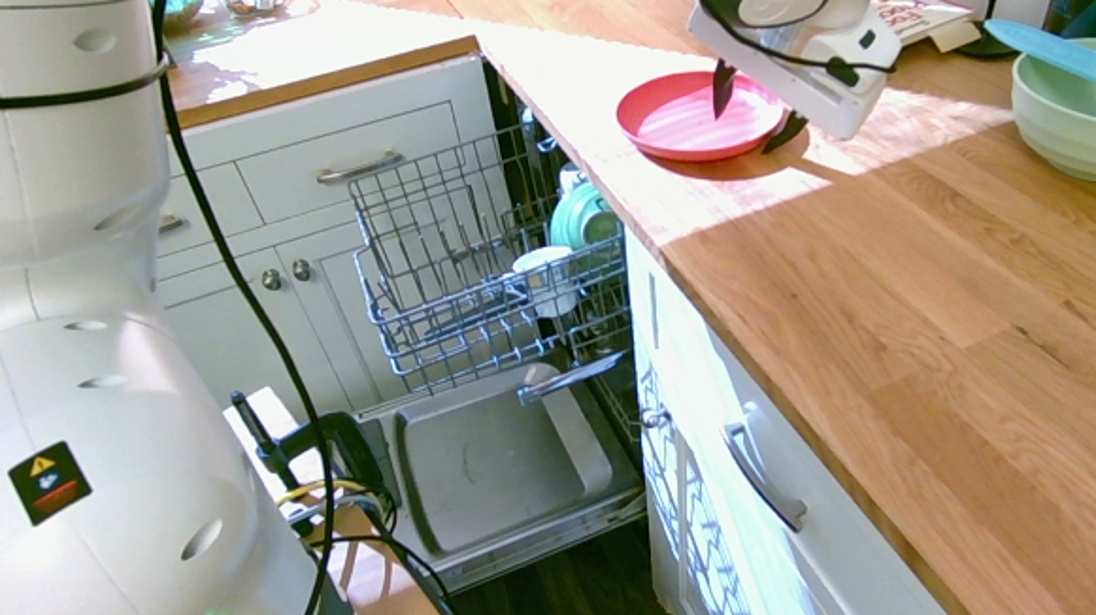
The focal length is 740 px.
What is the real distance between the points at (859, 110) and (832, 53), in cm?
6.6
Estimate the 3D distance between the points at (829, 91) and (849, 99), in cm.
2.4
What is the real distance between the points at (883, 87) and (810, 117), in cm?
8.0
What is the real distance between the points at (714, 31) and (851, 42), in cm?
14.6
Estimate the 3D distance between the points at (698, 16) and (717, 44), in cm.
3.3
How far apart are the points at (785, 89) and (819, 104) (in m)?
0.037
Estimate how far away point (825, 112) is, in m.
0.703
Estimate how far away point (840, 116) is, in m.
0.693
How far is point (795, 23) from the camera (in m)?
0.621
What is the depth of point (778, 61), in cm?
69.8
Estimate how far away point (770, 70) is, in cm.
71.3
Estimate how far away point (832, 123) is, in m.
0.706
